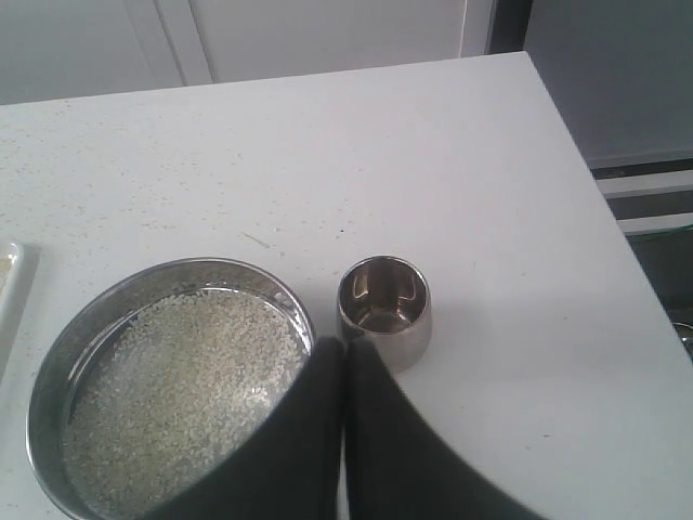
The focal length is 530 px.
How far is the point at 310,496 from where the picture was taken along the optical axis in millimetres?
62

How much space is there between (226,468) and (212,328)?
16.12 inches

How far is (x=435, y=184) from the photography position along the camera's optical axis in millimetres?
552

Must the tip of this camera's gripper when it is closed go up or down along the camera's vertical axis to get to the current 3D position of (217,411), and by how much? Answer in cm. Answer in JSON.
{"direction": "down", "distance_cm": 10.5}

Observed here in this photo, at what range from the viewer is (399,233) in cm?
51.5

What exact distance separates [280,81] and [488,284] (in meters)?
0.388

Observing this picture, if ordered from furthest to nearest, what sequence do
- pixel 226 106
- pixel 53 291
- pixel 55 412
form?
pixel 226 106, pixel 53 291, pixel 55 412

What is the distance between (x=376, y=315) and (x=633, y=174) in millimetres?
988

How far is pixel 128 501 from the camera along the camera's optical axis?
381 mm

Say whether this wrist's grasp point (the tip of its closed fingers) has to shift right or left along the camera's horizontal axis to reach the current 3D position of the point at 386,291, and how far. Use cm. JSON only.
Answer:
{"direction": "right", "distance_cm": 3.3}

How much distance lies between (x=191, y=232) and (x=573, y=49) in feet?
2.289

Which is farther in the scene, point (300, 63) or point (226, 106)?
point (300, 63)

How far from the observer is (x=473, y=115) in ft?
2.021

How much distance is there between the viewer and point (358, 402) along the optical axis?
8.9 cm

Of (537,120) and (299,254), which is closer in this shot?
(299,254)

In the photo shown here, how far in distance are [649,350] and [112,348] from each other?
43.5 centimetres

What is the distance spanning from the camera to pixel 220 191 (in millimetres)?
574

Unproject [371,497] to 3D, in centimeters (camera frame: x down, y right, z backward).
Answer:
(3.1, 0.3, -6.3)

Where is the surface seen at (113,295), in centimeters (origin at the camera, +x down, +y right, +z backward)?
(4.9, -19.2, -44.5)

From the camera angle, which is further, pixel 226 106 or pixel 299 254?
pixel 226 106

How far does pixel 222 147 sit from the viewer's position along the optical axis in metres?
0.619

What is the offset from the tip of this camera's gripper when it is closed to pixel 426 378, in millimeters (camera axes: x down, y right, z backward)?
(80, 64, -300)

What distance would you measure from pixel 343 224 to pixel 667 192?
3.240 feet

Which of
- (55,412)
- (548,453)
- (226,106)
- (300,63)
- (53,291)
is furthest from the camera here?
(300,63)

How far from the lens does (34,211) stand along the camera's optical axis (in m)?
0.578

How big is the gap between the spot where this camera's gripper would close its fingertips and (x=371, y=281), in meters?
0.303

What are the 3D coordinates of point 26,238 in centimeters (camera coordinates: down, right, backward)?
(0.3, -32.7, -55.3)
